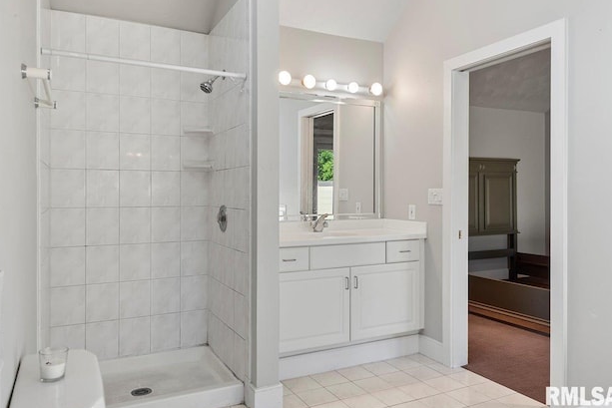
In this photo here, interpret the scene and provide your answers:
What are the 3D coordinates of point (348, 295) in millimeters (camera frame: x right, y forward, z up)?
(281, 3196, -600)

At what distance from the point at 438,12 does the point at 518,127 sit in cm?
272

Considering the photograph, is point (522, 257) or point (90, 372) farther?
point (522, 257)

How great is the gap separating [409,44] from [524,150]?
272cm

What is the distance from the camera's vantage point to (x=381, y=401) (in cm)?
273

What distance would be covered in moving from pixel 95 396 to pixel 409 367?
2.36 metres

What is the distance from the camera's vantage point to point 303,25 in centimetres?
353

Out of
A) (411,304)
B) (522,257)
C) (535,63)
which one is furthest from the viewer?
(522,257)

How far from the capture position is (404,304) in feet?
11.2

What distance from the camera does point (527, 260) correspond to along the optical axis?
5325mm

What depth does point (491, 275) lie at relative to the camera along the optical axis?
5374mm

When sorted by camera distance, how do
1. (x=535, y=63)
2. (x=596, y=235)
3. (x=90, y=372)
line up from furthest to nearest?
(x=535, y=63)
(x=596, y=235)
(x=90, y=372)

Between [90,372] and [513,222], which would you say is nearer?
[90,372]

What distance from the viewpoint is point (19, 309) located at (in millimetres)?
1643

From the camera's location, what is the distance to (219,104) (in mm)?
3181

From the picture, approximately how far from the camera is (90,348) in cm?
308

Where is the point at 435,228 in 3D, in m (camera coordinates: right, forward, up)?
(0.89, 3.36, -0.17)

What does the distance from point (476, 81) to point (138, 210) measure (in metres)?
3.39

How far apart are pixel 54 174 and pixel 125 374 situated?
1314mm

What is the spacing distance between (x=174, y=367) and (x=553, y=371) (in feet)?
7.37

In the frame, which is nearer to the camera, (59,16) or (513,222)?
(59,16)

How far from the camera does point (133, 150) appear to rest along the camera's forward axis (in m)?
3.17

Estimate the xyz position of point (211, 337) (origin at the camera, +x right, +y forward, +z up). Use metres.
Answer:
(-0.64, 3.32, -0.91)
